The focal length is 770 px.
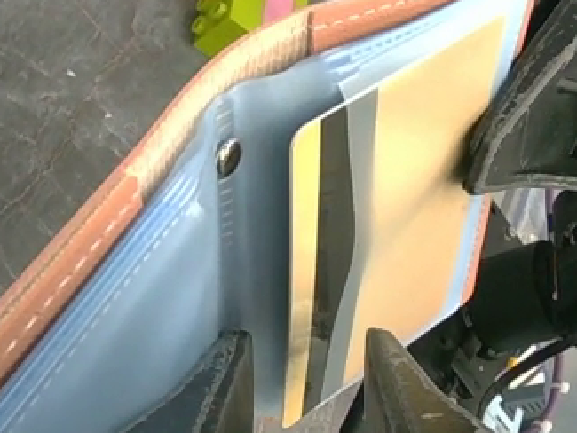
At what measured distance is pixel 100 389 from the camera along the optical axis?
0.110 m

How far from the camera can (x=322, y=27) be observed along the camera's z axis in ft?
0.385

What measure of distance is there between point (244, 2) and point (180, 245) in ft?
1.010

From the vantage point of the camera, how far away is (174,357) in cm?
12.2

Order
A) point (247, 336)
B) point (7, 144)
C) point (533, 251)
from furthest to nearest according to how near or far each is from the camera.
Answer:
point (533, 251) > point (7, 144) > point (247, 336)

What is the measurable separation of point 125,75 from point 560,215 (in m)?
0.253

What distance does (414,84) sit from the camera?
12.9cm

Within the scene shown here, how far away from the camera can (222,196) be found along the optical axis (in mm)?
118

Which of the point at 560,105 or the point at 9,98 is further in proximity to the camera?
the point at 9,98

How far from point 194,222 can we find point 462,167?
0.067 meters

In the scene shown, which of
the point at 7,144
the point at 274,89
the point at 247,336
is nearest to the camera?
the point at 274,89

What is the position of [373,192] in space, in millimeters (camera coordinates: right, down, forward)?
(15, -4, 137)

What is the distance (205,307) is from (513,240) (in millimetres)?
475

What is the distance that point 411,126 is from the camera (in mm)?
135

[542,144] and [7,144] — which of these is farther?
[7,144]

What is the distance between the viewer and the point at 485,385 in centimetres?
48.4

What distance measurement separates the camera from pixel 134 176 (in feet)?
0.344

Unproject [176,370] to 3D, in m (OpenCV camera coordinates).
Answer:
(-0.018, 0.025, 0.124)

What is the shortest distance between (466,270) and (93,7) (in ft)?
0.818

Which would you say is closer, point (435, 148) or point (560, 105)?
point (435, 148)

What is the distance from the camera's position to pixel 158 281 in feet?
0.370

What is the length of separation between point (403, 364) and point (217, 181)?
4.0cm

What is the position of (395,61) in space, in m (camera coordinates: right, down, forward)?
(0.017, -0.025, 0.124)
